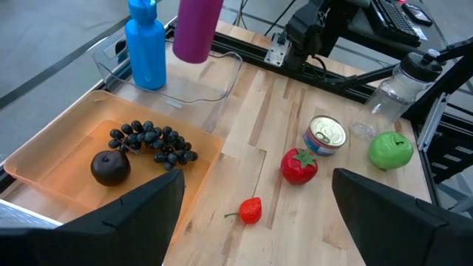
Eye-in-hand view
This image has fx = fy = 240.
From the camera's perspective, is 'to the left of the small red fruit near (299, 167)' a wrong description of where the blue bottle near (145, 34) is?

no

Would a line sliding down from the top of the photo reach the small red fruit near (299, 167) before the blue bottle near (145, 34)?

no

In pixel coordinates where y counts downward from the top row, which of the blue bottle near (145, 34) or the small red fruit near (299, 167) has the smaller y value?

the blue bottle

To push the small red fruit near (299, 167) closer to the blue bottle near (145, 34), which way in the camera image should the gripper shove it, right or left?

left

